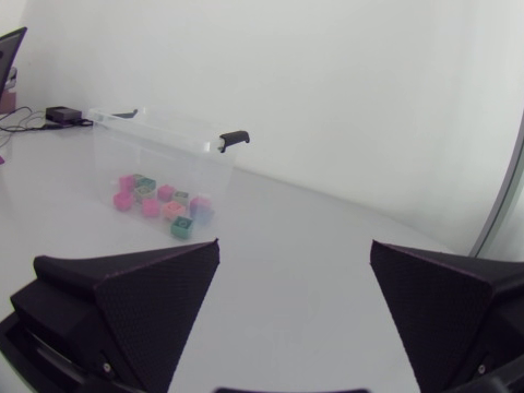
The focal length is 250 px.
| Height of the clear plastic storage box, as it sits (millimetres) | 179 |
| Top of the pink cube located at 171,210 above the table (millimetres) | 62 |
